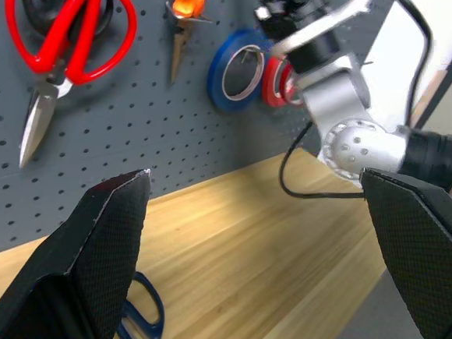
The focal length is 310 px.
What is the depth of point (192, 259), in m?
0.391
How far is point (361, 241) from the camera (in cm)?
51.5
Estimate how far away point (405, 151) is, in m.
0.252
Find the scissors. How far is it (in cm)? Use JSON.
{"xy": [137, 319], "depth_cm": 30.8}
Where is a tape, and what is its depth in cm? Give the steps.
Position in the image: (253, 40)
Edges: (228, 111), (245, 30)
Size in pixels = sqrt((245 - 228)^2 + (111 - 30)^2) = 83 px
True size ≈ 11.1 cm
Depth = focal length * true size / size in pixels = 310 * 11.1 / 83 = 41.5 cm
